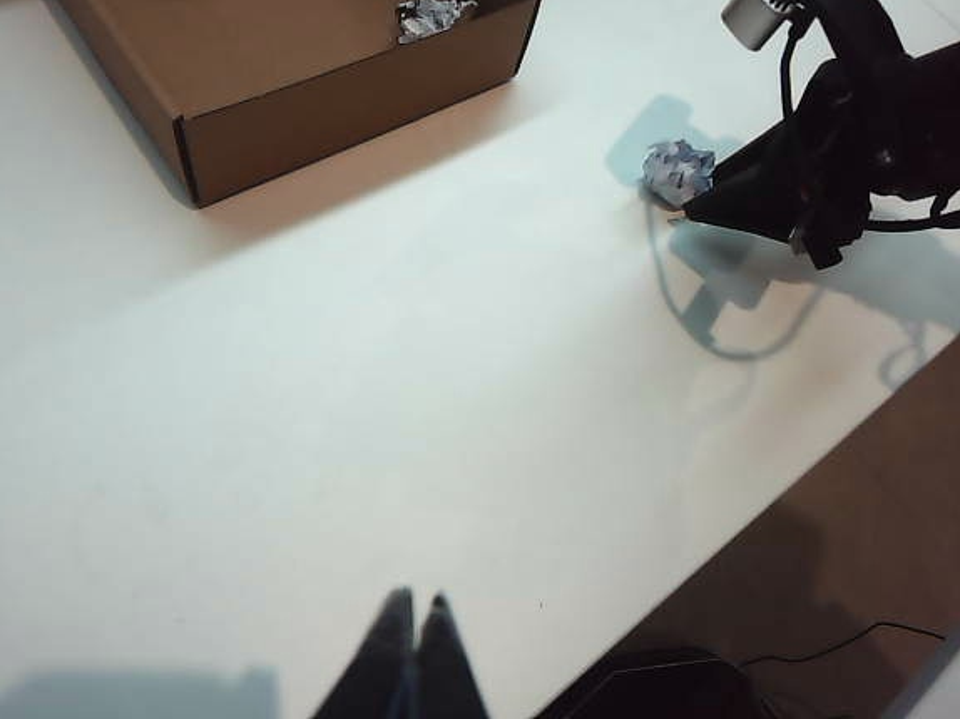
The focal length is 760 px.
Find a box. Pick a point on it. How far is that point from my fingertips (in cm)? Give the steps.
Where the fingertips would meet: pixel (420, 624), depth ≈ 9.5 cm
Box: pixel (263, 66), depth ≈ 42.7 cm
Forward = object depth - fingertip depth = 42.7 - 9.5 = 33.2 cm
Right of the fingertips ≈ -12.0 cm
Down from the fingertips ≈ -18.0 cm
Straight-line distance = sqrt(forward^2 + right^2 + down^2) = sqrt(33.2^2 + (-12.0)^2 + (-18.0)^2) = 39.6 cm
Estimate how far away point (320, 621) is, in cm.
30.5
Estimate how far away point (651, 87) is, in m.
0.48
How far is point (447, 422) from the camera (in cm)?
35.3
